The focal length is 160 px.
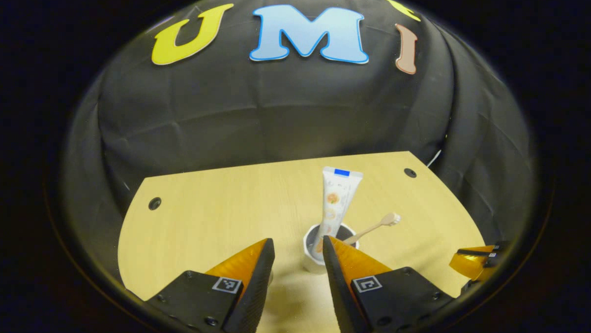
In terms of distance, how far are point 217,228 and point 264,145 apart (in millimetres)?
332

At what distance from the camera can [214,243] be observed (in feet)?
0.847

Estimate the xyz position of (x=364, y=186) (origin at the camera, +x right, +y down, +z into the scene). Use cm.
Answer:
(19.4, 6.3, 41.0)

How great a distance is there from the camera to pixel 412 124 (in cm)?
56.6

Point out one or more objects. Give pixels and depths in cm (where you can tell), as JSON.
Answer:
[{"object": "toothpaste tube", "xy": [338, 197]}, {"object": "toothbrush", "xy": [372, 228]}, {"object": "white cup", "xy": [313, 263], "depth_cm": 17.2}]

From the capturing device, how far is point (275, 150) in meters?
0.534

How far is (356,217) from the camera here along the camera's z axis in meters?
0.324

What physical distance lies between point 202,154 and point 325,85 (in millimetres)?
482

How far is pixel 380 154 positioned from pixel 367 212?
334mm

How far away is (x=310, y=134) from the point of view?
526 millimetres

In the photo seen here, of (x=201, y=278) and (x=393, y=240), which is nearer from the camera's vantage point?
(x=201, y=278)

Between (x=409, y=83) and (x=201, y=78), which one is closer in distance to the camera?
(x=201, y=78)

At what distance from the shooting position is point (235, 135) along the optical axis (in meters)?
0.472

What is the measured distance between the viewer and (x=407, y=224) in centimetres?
29.0

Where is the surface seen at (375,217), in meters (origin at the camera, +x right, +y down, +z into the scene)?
(0.191, 0.135, 0.319)

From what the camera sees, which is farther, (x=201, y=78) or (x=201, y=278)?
(x=201, y=78)

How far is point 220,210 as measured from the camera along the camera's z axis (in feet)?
1.102

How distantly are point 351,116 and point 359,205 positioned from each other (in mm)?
357
